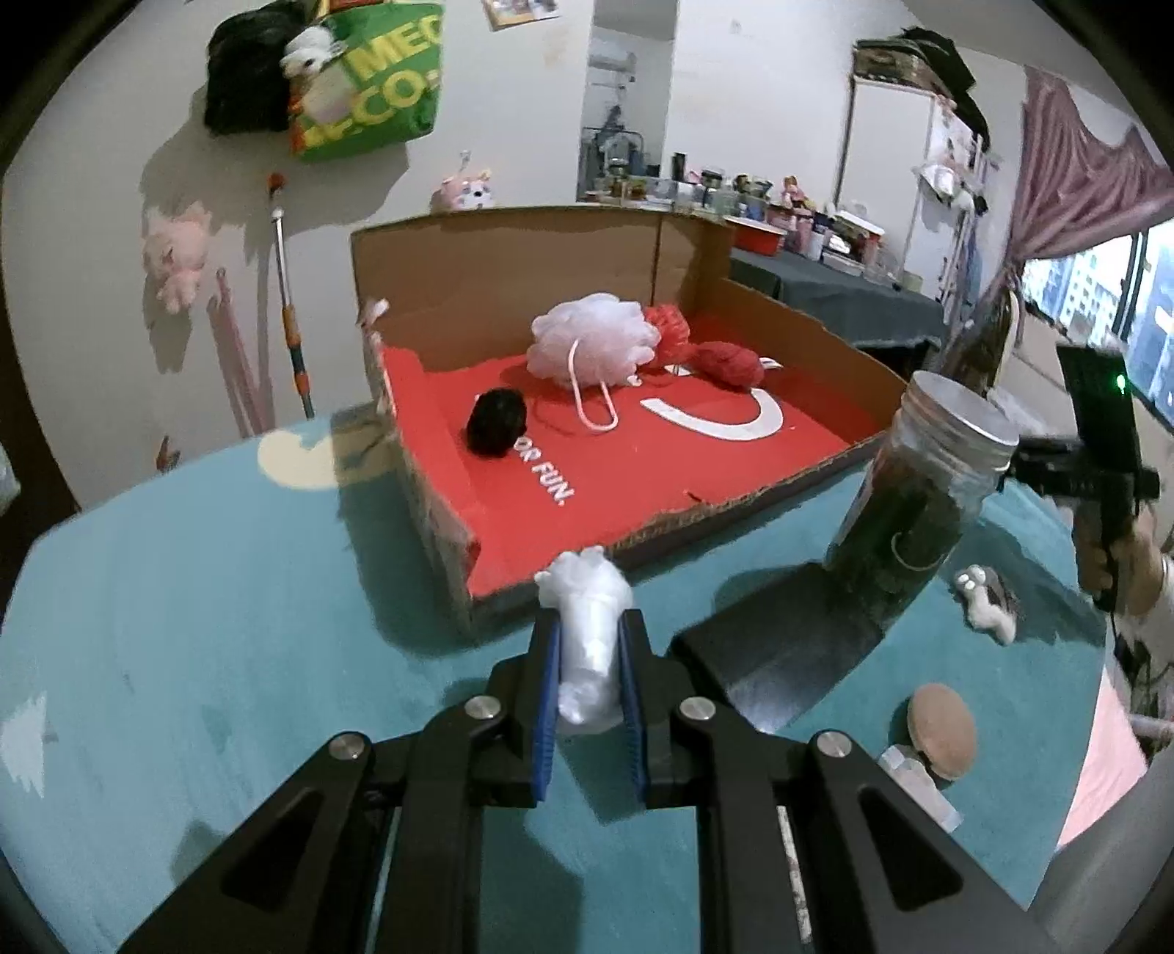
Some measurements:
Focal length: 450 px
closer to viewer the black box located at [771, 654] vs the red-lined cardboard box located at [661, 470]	black box
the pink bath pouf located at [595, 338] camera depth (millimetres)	297
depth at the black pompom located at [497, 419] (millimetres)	258
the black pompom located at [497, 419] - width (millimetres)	35
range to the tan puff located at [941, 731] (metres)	0.137
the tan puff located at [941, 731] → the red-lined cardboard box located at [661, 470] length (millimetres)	215
